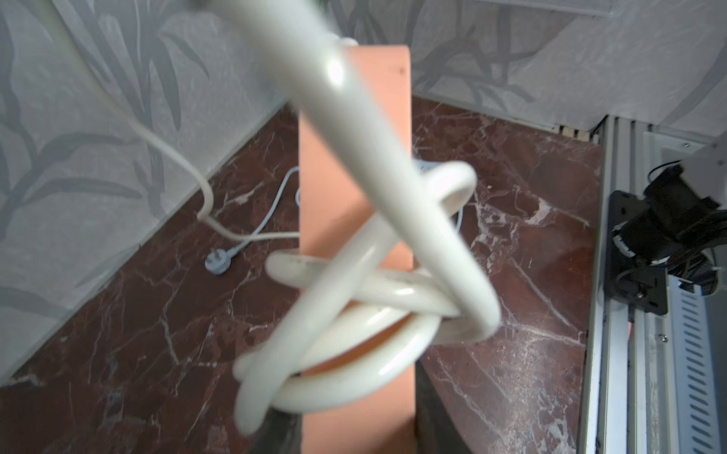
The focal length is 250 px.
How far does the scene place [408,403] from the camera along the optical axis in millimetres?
64

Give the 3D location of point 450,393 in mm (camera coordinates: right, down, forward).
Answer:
(113, 202, 327)

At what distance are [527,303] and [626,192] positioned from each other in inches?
11.81

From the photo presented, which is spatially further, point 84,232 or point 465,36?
point 465,36

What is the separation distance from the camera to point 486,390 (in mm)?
325

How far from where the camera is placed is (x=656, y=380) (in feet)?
1.039

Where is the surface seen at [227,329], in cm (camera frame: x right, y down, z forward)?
(-20.3, 14.7, 38.5)

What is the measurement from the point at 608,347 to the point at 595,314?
0.040 m

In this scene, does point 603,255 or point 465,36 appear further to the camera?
point 465,36

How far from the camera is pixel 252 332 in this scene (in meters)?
0.380

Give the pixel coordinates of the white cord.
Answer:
[353, 299]

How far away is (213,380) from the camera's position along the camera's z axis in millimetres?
351

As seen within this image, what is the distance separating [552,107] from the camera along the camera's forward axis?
60.3 cm

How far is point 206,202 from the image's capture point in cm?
50.3

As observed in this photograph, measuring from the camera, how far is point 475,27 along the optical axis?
0.566m

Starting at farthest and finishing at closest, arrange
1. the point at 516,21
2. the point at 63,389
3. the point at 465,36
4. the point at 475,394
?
the point at 465,36 > the point at 516,21 > the point at 63,389 > the point at 475,394

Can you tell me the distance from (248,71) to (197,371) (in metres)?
0.572

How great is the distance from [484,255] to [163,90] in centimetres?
61.7
